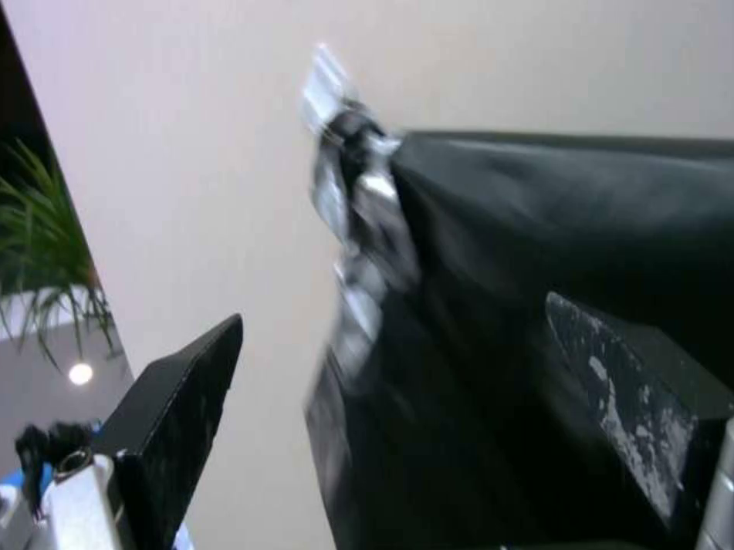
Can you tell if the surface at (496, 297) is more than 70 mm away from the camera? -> yes
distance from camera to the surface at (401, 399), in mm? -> approx. 196 mm
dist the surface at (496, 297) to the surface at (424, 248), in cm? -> approx. 3.8 cm
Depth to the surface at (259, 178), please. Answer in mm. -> approx. 317 mm
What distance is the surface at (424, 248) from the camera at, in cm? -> approx. 17.8 cm
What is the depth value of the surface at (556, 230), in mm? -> approx. 136 mm
